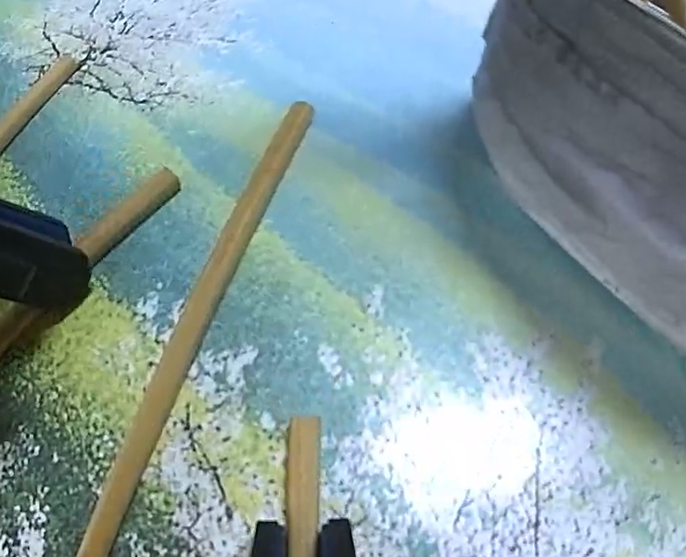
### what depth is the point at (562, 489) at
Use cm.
12.5 cm

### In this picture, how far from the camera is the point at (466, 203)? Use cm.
16.5 cm

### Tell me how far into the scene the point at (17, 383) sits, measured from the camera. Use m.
0.137 m

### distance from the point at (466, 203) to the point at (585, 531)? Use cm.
9.6 cm

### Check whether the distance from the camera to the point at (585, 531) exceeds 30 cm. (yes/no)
No

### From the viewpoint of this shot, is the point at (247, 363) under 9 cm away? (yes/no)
No

